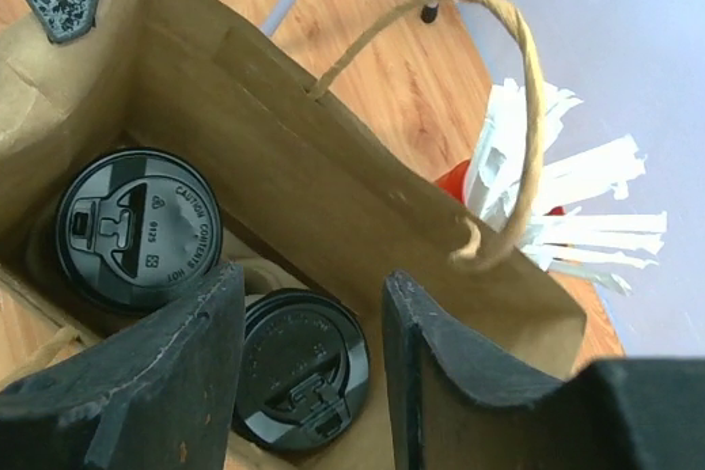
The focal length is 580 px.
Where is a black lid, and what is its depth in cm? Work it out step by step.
Location: (139, 219)
Endpoints: (77, 289), (195, 171)
Span in pixels = √((195 − 77)² + (289 − 171)²) = 167 px
Real span ≈ 7.9 cm
Distance from the camera = focal length × real span ÷ span in pixels = 580 × 7.9 ÷ 167 = 27.4 cm
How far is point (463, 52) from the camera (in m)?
0.734
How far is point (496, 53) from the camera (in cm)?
73.0
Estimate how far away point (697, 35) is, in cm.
55.0
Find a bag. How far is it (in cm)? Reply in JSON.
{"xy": [174, 80], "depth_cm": 26.0}
